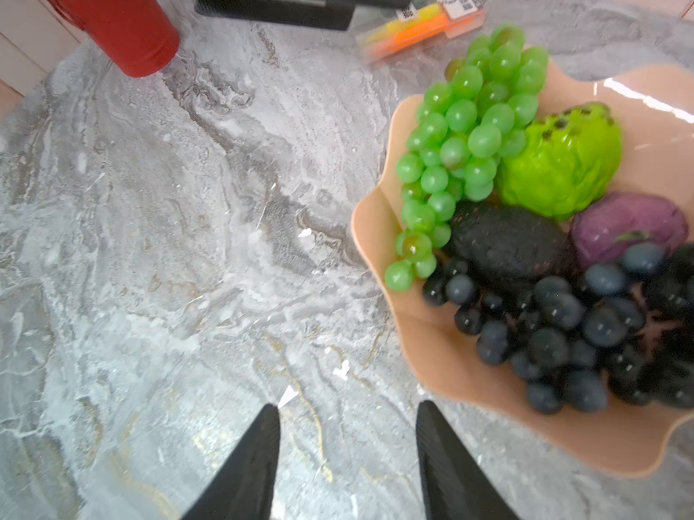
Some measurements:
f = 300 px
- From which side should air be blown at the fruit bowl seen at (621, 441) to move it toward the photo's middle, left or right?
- Right.
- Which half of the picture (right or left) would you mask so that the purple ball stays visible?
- Left.
